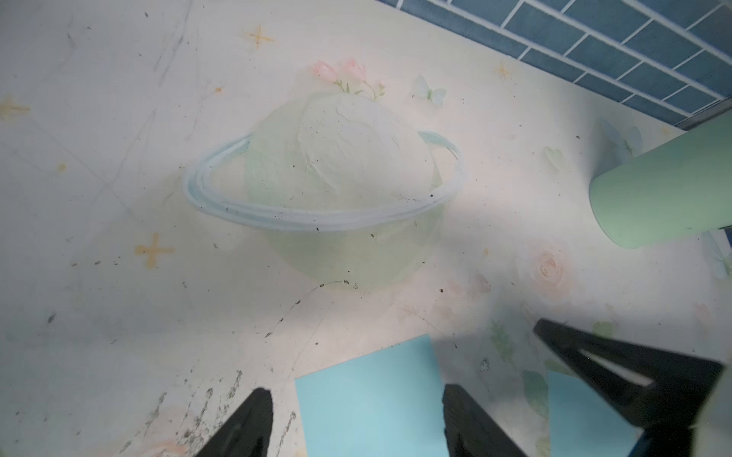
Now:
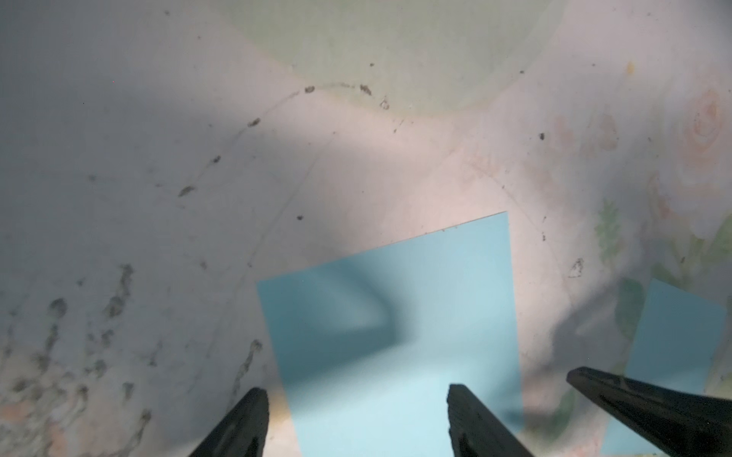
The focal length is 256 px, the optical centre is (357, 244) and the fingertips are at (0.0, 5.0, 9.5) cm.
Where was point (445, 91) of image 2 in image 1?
[384, 277]
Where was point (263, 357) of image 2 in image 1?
[296, 422]
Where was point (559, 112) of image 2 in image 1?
[449, 277]
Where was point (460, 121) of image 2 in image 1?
[394, 289]
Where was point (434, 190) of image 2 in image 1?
[384, 325]
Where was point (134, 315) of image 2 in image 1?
[238, 397]
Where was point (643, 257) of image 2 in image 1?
[534, 355]
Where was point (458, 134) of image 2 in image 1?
[394, 295]
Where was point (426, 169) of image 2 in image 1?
[379, 314]
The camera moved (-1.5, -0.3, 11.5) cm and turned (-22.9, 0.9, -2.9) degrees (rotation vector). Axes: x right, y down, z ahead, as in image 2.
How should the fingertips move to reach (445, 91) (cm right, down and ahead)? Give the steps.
Same point in image 1: (384, 277)
Lens distortion: small, but non-square pixels can throw off triangulation
Depth ≈ 10.6 cm
Right of the camera ≈ 3.6 cm
Down from the camera ≈ -6.0 cm
From the fingertips = (right, down, depth) − fingertips = (3.6, -6.0, 10.6) − (0.0, 5.0, 9.5) = (3.6, -11.0, 1.1) cm
Would the fingertips close on that exact spot? no
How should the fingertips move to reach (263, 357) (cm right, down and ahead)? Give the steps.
Same point in image 1: (296, 422)
Lens distortion: small, but non-square pixels can throw off triangulation
Depth ≈ 9.6 cm
Right of the camera ≈ -3.5 cm
Down from the camera ≈ 3.9 cm
From the fingertips = (right, down, depth) − fingertips = (-3.5, 3.9, 9.6) − (0.0, 5.0, 9.5) = (-3.5, -1.1, 0.1) cm
Would the fingertips close on that exact spot? maybe
